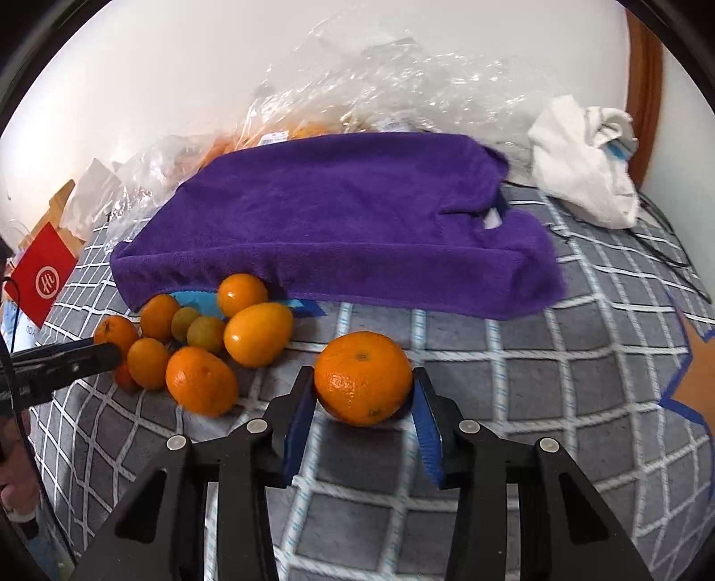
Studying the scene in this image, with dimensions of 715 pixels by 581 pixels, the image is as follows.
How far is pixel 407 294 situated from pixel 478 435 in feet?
0.313

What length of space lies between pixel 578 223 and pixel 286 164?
0.328 metres

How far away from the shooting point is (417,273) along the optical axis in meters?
0.145

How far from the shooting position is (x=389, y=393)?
3.94 inches

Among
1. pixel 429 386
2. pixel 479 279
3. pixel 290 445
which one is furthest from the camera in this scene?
pixel 479 279

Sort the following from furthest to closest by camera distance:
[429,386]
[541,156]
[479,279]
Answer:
[541,156]
[479,279]
[429,386]

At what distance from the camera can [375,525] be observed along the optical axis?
0.089 metres

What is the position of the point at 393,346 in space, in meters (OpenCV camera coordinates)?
(0.013, 0.017, 0.115)

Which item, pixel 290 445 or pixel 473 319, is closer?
pixel 290 445

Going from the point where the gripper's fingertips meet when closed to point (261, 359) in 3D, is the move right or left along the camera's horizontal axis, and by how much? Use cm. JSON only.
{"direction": "left", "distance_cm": 5.4}

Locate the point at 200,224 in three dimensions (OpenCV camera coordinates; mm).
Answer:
(-166, -83, 241)

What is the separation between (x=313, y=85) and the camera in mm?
319

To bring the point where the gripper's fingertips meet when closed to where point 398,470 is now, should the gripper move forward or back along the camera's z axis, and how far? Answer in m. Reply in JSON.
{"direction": "back", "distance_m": 0.025}

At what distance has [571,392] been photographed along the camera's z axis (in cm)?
11.0

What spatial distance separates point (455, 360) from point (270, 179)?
0.917 feet

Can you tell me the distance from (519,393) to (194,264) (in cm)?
21.2

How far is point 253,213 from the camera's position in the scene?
0.244 m

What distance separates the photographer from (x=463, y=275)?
0.456 ft

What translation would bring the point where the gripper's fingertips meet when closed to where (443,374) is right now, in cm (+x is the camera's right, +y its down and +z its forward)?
(4.0, -0.2, 0.2)

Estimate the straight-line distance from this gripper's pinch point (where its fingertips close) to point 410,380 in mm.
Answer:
28

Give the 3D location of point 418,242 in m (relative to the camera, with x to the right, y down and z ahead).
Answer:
(0.039, -0.044, 0.186)

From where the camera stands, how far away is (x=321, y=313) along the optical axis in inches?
6.49

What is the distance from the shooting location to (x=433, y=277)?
5.67 inches

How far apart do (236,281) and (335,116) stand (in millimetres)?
324

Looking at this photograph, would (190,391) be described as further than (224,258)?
No

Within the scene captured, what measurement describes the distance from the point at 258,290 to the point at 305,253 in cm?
3.7
